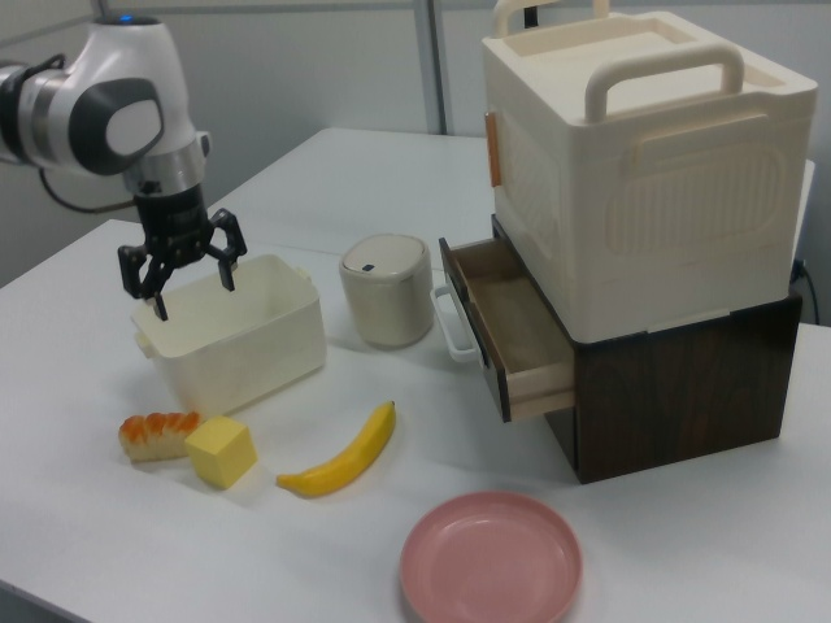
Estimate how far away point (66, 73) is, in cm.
74.5
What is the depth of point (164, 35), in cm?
79.8
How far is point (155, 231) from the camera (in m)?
0.894
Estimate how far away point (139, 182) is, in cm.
85.1
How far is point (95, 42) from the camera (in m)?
0.760
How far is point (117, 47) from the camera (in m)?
0.760
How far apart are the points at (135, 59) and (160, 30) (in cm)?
4.5
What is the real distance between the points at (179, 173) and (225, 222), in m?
0.115
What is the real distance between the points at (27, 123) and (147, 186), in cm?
13.8
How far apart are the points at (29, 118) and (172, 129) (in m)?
0.143
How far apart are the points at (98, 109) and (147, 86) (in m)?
0.069
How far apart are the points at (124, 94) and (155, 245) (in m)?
0.209
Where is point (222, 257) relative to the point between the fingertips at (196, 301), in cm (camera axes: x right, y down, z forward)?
3.7, -5.5, -1.6
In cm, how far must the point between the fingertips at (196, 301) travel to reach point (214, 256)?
7.0
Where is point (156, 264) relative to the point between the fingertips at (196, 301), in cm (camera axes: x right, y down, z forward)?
-3.5, -4.5, -4.7
